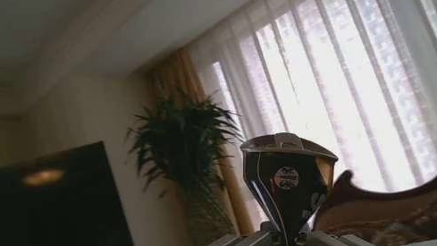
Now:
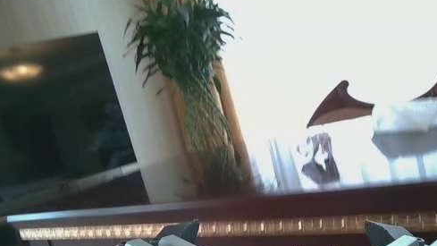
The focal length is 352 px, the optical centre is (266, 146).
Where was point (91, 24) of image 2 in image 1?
[99, 133]
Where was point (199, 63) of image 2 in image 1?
[199, 164]
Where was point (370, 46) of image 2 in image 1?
[373, 131]
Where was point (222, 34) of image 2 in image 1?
[222, 132]
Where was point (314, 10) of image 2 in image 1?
[312, 100]
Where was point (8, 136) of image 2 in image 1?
out of view
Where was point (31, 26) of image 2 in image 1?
[46, 139]
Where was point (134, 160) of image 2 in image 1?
out of view
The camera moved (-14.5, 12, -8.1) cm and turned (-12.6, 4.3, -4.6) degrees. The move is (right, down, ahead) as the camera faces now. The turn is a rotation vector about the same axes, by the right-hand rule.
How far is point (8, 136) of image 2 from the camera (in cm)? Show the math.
Match in image 1: out of view, so can't triangulate
Estimated depth ≈ 214.3 cm
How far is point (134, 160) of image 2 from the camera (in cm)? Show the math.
Match in image 1: out of view, so can't triangulate
Estimated depth ≈ 244.1 cm
